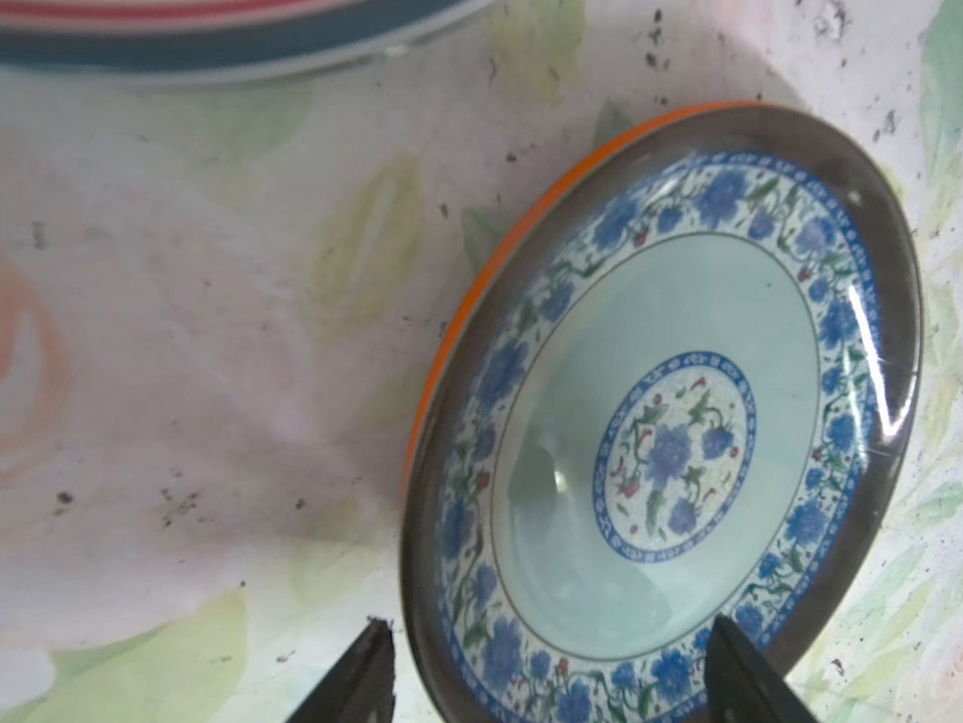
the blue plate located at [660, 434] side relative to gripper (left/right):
Right
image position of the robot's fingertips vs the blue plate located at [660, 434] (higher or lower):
Lower
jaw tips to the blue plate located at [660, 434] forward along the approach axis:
4 cm
